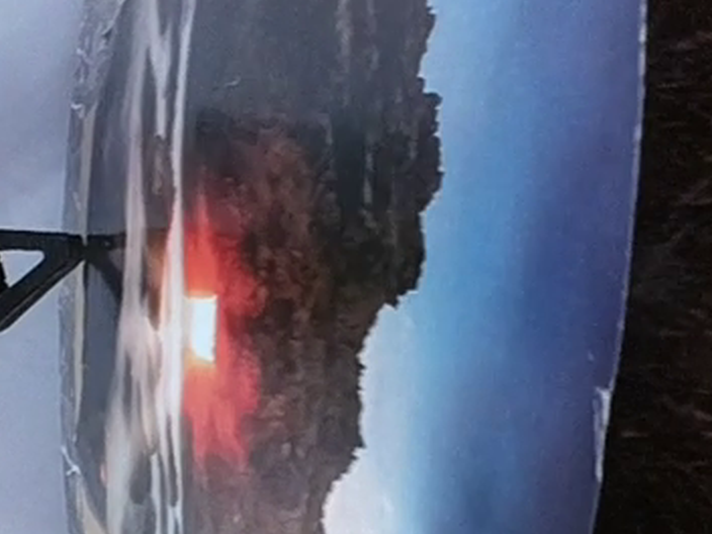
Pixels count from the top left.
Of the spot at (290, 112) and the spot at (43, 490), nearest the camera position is the spot at (290, 112).
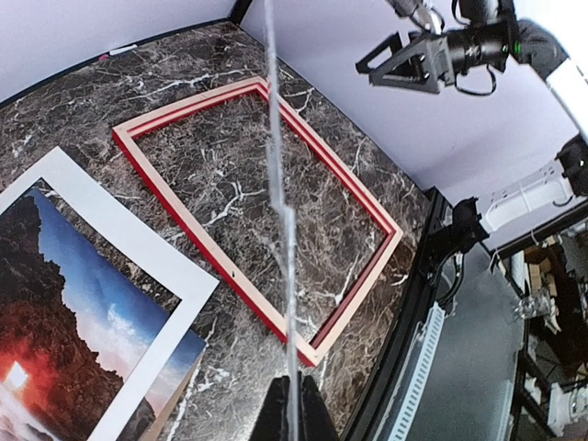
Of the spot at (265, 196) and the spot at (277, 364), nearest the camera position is the spot at (277, 364).
